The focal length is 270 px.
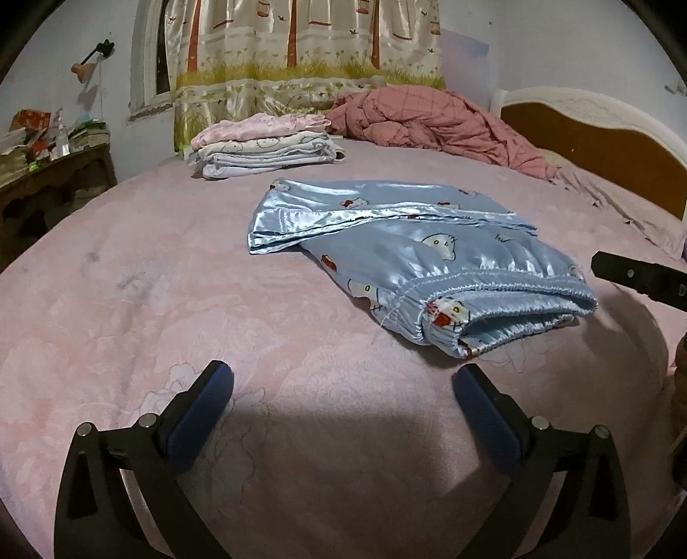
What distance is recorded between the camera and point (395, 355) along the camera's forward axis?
116 millimetres

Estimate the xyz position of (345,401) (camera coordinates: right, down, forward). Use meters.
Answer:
(0.001, 0.048, 0.097)

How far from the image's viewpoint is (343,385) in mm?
104

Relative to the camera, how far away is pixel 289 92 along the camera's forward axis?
104.7 cm

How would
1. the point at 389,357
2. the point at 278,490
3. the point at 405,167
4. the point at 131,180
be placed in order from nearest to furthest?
1. the point at 278,490
2. the point at 389,357
3. the point at 405,167
4. the point at 131,180

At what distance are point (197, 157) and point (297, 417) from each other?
538 millimetres

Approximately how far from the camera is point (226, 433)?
0.269 feet

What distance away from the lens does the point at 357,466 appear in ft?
0.247

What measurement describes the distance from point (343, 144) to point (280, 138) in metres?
0.498

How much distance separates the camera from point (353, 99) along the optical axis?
94.4 centimetres

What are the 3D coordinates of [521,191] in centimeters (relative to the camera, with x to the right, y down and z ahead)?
(40.7, -20.5, 48.4)

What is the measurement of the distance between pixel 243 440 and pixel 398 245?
12.1 cm

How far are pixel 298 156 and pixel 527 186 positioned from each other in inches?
22.49

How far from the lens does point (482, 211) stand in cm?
27.9

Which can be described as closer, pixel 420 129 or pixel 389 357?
pixel 389 357

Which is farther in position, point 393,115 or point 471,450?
point 393,115

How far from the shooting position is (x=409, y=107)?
3.029 ft

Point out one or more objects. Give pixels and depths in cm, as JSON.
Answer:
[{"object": "pink bedspread", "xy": [170, 310], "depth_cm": 13.7}, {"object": "blue satin pants", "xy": [404, 258], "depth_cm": 13.4}, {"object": "folded clothes", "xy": [266, 146], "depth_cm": 46.6}]
